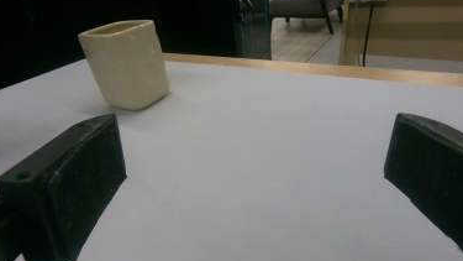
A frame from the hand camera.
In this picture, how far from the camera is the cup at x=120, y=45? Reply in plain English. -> Around 33.0 centimeters.
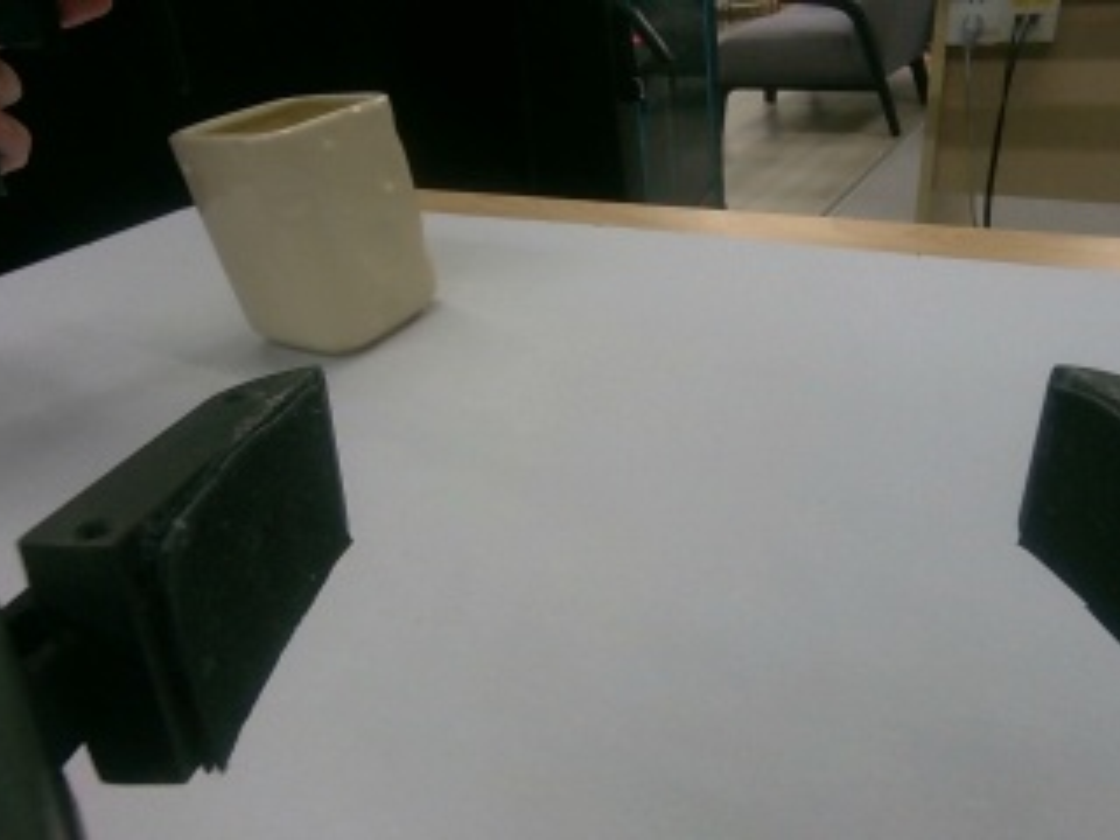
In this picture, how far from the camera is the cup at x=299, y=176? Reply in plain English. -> Around 32.8 centimeters.
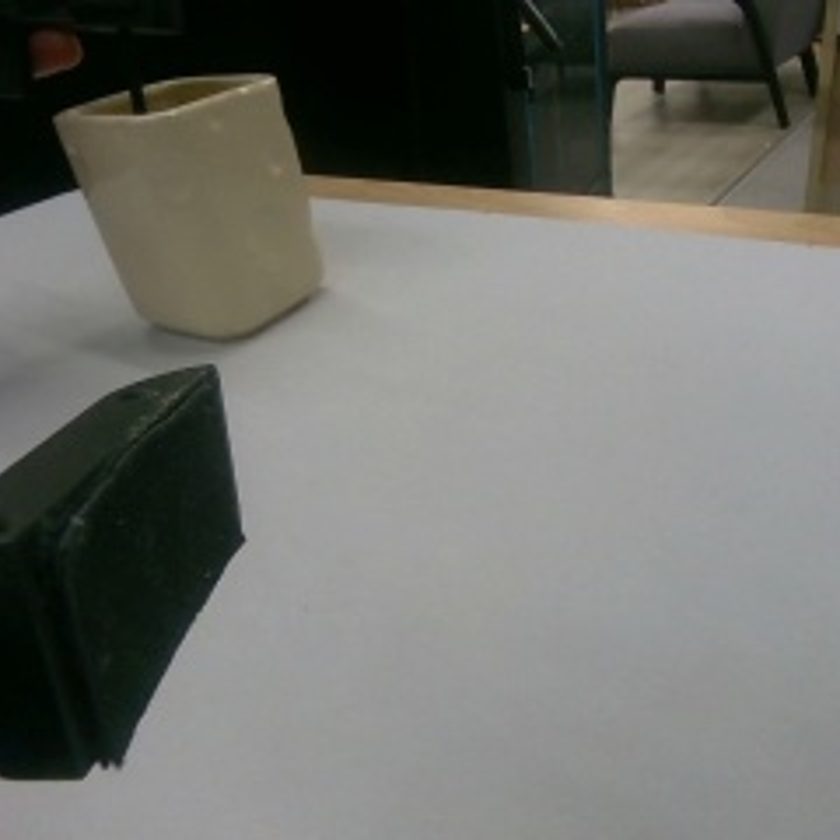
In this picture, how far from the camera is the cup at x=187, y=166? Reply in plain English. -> Around 32.4 centimeters.
